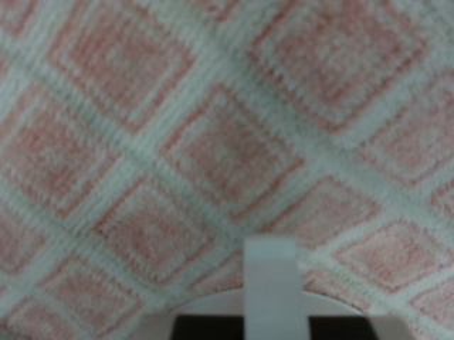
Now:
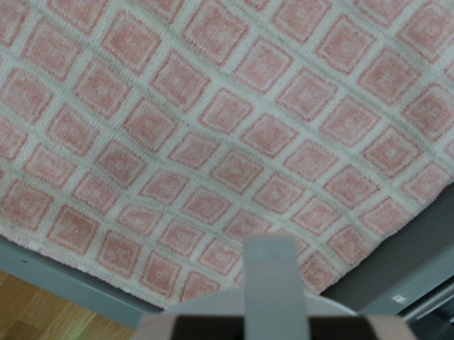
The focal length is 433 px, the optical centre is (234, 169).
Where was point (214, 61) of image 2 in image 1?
[323, 121]
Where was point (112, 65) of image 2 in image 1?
[74, 107]
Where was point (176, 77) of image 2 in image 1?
[221, 144]
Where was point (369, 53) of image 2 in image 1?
out of view
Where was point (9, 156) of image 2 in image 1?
out of view
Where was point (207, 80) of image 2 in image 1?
[296, 159]
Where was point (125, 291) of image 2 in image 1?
out of view
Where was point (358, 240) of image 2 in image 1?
out of view
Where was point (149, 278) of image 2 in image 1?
out of view
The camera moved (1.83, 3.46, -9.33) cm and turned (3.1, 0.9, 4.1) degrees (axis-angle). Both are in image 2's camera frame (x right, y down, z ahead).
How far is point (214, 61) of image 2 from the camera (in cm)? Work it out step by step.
In image 1: (323, 121)
Lens distortion: small
Without the rotation = (323, 121) rotated by (-3.1, -0.9, -4.1) degrees = (313, 139)
Disparity in x = 313 - 214 = 99 px
Pixels from centre = 313 - 234 = 79 px
Depth = (focal length * move right - pixels from centre * move ahead) / disparity = (433 * 1.83 - 79 * (-9.33)) / 99 = (792.39 - (-737.07)) / 99 = 1529.46 / 99 = 15.4 cm
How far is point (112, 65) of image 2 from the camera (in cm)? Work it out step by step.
In image 1: (74, 107)
Lens distortion: small
Without the rotation = (74, 107) rotated by (-3.1, -0.9, -4.1) degrees = (64, 142)
Disparity in y = 142 - 65 = 77 px
Pixels from centre = 142 - 169 = -27 px
Depth = (focal length * move down - pixels from centre * move ahead) / disparity = (433 * 3.46 - (-27) * (-9.33)) / 77 = (1498.18 - 251.91) / 77 = 1246.27 / 77 = 16.2 cm
